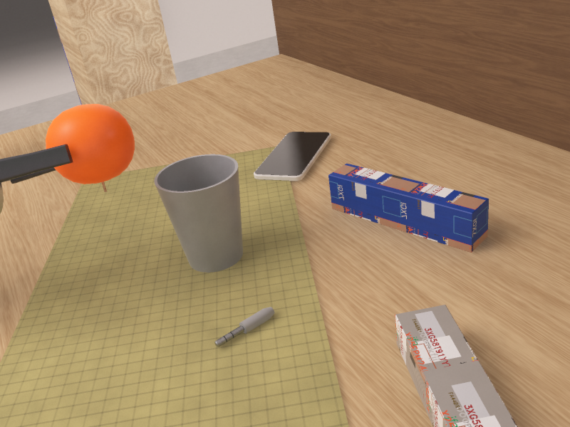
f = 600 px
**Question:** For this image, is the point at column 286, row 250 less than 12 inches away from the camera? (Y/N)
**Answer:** N

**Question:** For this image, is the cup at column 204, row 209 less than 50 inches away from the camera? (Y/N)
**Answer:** Y

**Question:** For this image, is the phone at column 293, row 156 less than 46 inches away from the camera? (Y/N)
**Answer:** Y

